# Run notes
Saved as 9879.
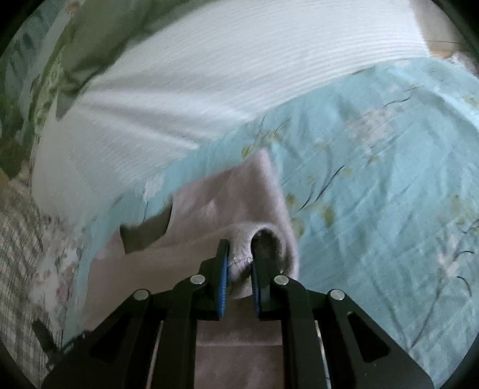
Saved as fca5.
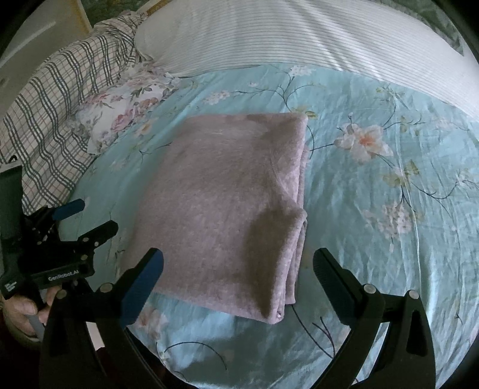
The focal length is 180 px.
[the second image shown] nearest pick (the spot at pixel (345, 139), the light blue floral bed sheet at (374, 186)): the light blue floral bed sheet at (374, 186)
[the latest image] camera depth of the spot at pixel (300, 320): 6 in
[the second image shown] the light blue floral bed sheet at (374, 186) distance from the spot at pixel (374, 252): 4 in
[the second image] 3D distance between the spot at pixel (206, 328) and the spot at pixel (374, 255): 8 in
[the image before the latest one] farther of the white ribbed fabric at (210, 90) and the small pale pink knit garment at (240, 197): the white ribbed fabric
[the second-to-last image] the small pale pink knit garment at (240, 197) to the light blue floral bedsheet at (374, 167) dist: 6 in
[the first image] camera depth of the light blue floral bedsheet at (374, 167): 6 in
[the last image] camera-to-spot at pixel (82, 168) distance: 19 in
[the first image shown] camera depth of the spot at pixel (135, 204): 14 in
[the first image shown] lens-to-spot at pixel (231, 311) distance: 5 in
